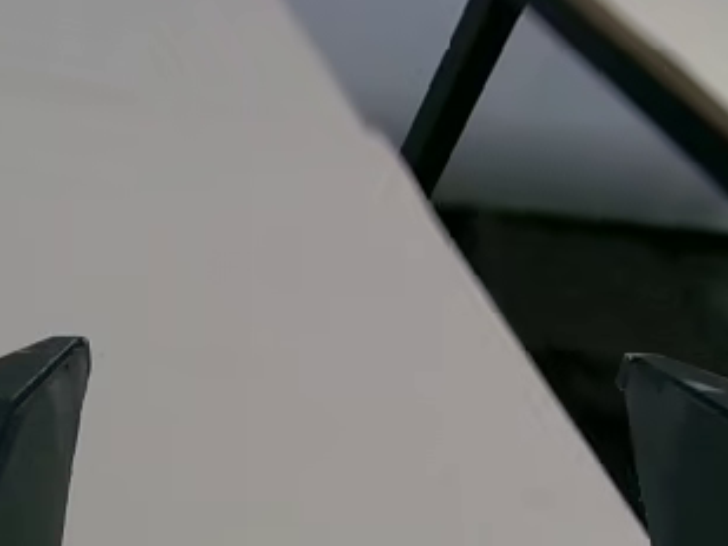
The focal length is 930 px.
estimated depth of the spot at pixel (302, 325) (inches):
12
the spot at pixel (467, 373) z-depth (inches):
13
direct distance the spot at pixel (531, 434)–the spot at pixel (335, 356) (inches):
3
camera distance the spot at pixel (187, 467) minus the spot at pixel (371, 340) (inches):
-3
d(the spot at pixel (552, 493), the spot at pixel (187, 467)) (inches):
5
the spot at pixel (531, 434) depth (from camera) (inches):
12
